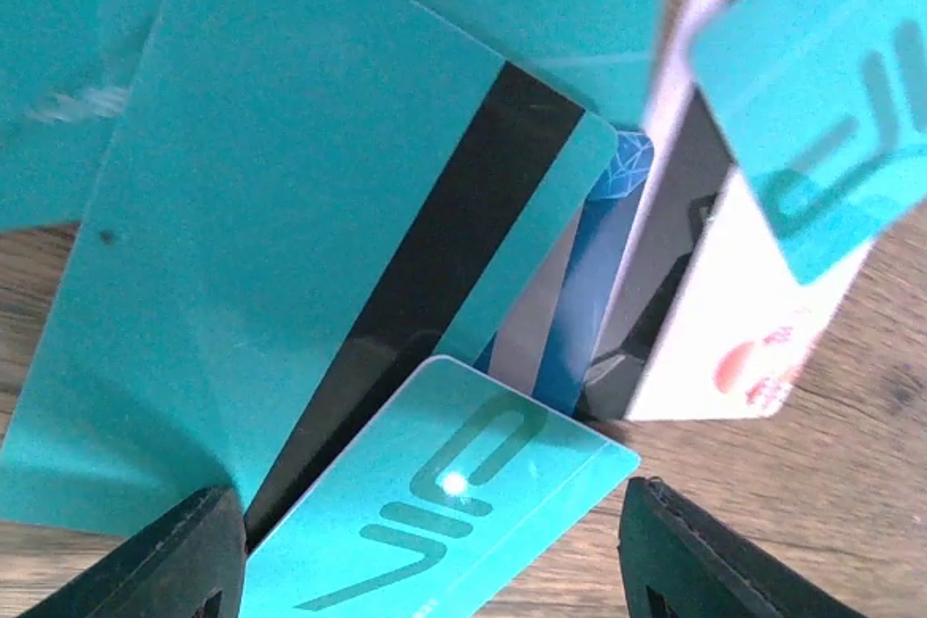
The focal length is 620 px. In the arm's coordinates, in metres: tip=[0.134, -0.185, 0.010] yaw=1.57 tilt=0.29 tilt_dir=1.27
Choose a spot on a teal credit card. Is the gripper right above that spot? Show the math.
Teal credit card: at (811, 69)
Spot straight below the gripper: (420, 485)
Offset right in the image ≈ 0.059 m
Offset up in the image ≈ 0.061 m
Image right, in the arm's axes = (cos(yaw), sin(yaw)) = (cos(1.57), sin(1.57)) = (0.001, 1.000)
Image up, in the arm's axes = (-sin(yaw), cos(yaw)) = (-1.000, 0.001)
Move = offset right × image right + offset up × image up = 0.059 × (0.001, 1.000) + 0.061 × (-1.000, 0.001) = (-0.061, 0.059) m
Goal = tip + move = (0.134, -0.185) + (-0.061, 0.059) = (0.073, -0.126) m
Length of the move = √((-0.061)² + 0.059²) = 0.085 m
Lined up (within 0.02 m)? 0.085 ≥ 0.02, so no
